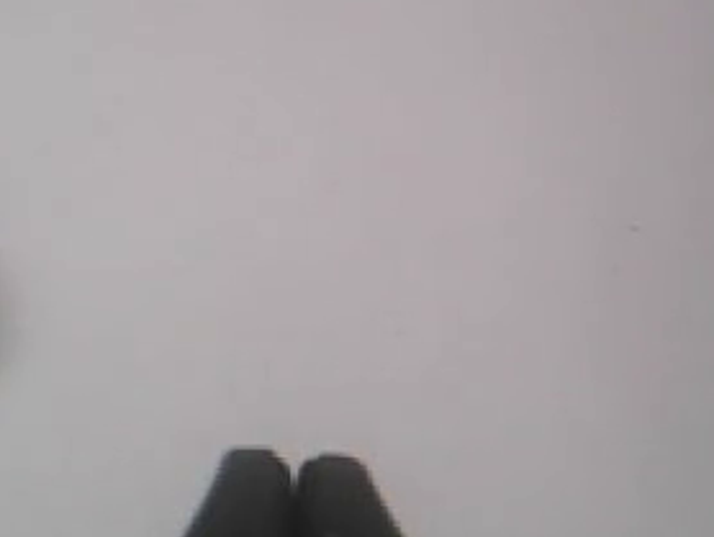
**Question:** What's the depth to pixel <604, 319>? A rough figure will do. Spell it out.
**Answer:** four hundred six millimetres

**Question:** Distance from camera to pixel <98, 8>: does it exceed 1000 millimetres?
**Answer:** no

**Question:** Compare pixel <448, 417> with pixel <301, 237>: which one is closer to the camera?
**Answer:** pixel <448, 417>

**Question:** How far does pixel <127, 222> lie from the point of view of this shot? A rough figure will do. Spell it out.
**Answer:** four hundred thirty-nine millimetres

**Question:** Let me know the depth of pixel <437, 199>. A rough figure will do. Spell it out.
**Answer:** four hundred fifty-three millimetres

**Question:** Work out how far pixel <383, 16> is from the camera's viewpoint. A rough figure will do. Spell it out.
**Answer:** five hundred sixty-two millimetres

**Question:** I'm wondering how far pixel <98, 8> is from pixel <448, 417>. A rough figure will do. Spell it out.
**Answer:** two hundred eighty-eight millimetres

